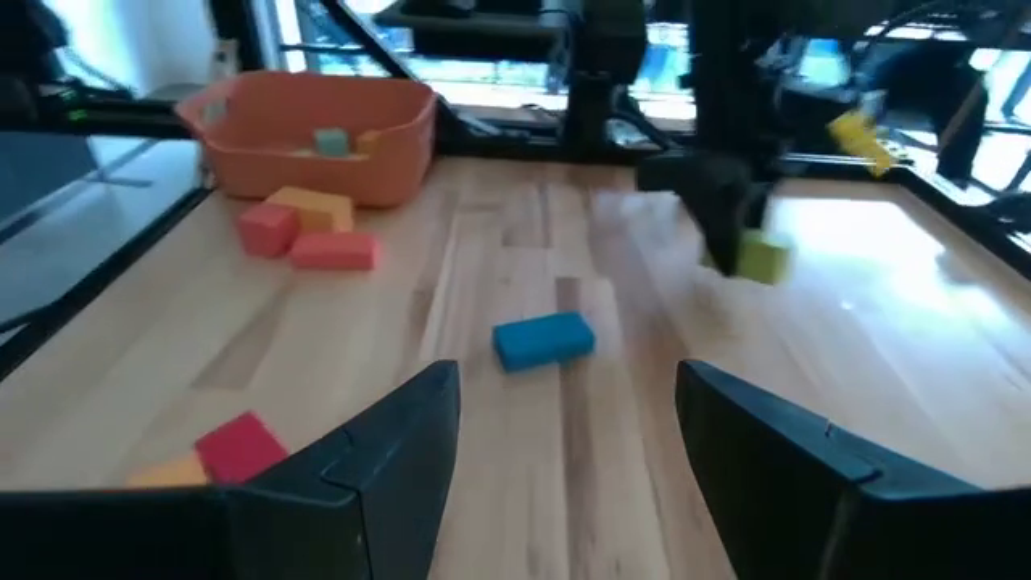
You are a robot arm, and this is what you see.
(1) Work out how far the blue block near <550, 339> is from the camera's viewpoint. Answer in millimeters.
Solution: Maybe 327 millimeters.
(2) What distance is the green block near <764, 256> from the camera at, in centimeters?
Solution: 37.6 centimeters, roughly.
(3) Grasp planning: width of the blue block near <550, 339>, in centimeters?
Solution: 2.9 centimeters or so.
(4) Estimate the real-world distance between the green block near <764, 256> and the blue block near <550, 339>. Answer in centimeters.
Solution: Around 17.2 centimeters, point to point.
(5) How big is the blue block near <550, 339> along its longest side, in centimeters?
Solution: Estimated 6.3 centimeters.
